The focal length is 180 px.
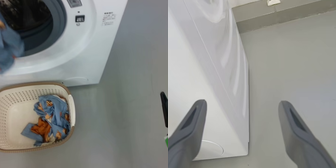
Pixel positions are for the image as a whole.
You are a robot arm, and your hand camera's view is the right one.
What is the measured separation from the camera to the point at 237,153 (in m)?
0.460

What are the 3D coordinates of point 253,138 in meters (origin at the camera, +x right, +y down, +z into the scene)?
(0.004, 0.152, 0.521)

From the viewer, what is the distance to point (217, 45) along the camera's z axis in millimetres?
360

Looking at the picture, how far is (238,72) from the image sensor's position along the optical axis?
0.520 m

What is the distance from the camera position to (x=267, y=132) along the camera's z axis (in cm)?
52.2

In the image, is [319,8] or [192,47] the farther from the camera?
[319,8]

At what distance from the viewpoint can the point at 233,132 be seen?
38.9 centimetres

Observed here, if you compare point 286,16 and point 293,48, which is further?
point 286,16

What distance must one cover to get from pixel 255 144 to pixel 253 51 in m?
0.426

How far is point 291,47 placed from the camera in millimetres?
750

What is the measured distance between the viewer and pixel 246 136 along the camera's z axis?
47.8 centimetres

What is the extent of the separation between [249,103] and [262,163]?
203mm

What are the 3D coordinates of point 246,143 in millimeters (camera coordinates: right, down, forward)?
(-14, 149, 463)

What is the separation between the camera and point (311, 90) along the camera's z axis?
1.904 ft

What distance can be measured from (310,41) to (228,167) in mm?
551

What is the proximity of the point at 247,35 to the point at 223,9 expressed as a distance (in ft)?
1.456

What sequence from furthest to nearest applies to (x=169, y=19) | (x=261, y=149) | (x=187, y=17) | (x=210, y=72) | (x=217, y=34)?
(x=261, y=149)
(x=217, y=34)
(x=210, y=72)
(x=187, y=17)
(x=169, y=19)

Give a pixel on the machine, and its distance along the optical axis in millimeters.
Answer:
(177, 34), 226 millimeters
